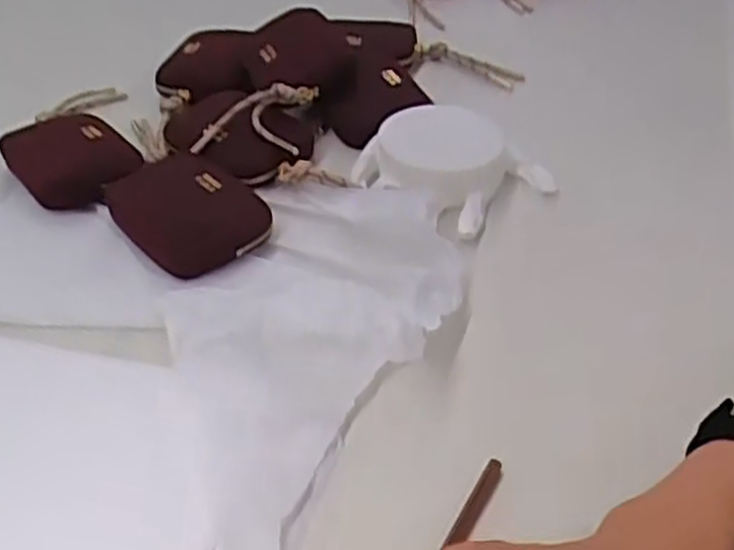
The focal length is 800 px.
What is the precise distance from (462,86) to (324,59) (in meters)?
0.159

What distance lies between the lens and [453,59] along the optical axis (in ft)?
2.451

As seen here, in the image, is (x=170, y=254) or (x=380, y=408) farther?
(x=170, y=254)

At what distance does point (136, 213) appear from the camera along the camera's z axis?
0.550 meters

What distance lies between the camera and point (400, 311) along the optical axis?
0.467 metres

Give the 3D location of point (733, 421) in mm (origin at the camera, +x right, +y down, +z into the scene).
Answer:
(155, 62, 341)

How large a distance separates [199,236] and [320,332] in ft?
0.398

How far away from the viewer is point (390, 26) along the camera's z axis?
80.9cm

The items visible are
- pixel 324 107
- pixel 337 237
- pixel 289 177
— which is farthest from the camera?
pixel 324 107

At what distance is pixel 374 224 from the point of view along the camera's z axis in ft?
1.772

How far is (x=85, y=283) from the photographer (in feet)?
1.705

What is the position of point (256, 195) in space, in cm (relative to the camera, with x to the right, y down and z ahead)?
(-7.9, -5.7, 57.6)

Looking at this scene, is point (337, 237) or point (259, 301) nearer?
point (259, 301)

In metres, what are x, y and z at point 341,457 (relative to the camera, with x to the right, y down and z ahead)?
(-0.013, 0.095, 0.419)

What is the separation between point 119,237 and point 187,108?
0.196 metres

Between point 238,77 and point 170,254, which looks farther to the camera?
point 238,77

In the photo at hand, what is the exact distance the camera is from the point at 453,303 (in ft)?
1.558

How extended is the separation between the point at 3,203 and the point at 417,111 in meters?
0.320

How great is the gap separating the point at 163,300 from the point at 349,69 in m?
0.290

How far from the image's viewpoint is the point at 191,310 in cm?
48.5

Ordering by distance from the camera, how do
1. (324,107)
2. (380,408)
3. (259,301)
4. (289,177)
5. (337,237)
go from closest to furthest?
(380,408) → (259,301) → (337,237) → (289,177) → (324,107)

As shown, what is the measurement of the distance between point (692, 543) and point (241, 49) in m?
0.596

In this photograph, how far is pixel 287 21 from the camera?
72.4 centimetres
